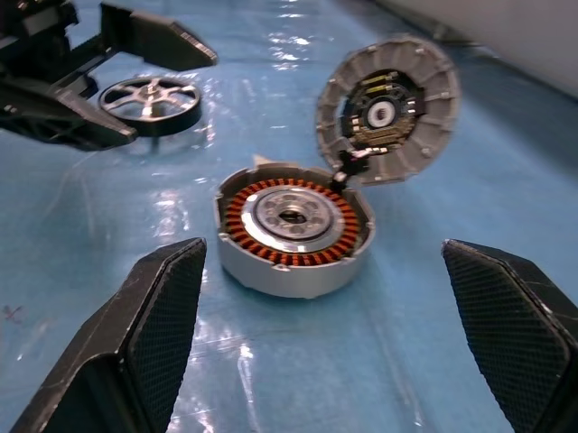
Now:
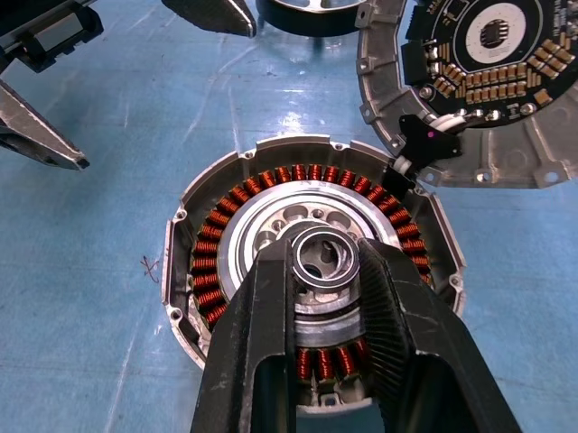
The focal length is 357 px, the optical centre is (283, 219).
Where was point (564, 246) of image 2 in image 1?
hidden
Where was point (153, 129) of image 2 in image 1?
[14, 214]
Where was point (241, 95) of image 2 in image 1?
[93, 182]
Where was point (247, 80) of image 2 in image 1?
[98, 171]
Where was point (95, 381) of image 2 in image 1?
out of view
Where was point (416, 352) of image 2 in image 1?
on the gripper
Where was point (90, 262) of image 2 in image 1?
out of view
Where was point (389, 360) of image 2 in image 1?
on the gripper
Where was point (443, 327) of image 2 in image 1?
on the gripper
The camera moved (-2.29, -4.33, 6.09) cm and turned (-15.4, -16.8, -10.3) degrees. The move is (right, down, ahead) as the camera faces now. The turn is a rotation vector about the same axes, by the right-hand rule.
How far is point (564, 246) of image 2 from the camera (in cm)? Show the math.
Same point in image 1: hidden, so can't triangulate
Estimated depth ≈ 14.8 cm
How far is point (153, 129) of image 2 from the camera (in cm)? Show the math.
Same point in image 1: (14, 214)
Lens distortion: small
With the camera's turn undone = (14, 214) rotated by (15.4, 16.8, 10.3) degrees = (155, 88)
Shift in y = 88 - 129 = -41 px
Pixels from centre = 88 - 219 = -131 px
Depth = (focal length · move down - pixels from centre · move ahead) / shift = (357 · (-4.33) - (-131) · 6.09) / (-41) = (-1545.81 - (-797.79)) / (-41) = -748.02 / (-41) = 18.2 cm
